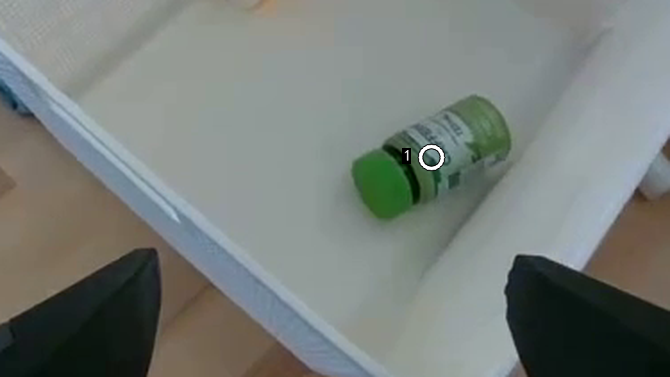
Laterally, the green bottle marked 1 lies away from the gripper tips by 82mm right.
